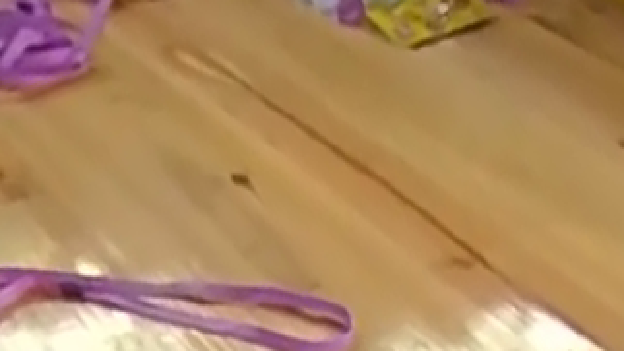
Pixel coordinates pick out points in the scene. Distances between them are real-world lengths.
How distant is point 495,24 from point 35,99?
37.6cm

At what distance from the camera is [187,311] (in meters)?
0.73

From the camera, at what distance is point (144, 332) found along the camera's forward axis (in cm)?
71.9

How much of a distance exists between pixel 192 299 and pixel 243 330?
0.04 meters

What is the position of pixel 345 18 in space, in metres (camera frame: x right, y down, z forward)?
(0.029, -0.131, 1.042)

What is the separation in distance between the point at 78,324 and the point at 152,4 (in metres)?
0.41

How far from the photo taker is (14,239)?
2.892ft

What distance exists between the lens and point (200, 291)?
750 millimetres

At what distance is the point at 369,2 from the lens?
3.466ft

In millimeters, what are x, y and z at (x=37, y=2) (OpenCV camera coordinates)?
(-227, -144, 1080)

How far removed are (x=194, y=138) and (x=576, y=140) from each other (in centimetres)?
28.1

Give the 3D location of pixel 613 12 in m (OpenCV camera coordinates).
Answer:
(0.271, -0.147, 1.098)

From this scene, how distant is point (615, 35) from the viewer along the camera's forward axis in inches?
41.72

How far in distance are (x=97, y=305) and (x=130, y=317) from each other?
0.080ft

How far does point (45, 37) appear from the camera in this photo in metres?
1.04

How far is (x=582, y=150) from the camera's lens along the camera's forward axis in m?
0.89

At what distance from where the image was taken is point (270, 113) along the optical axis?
3.124ft

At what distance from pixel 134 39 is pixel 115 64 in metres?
0.03
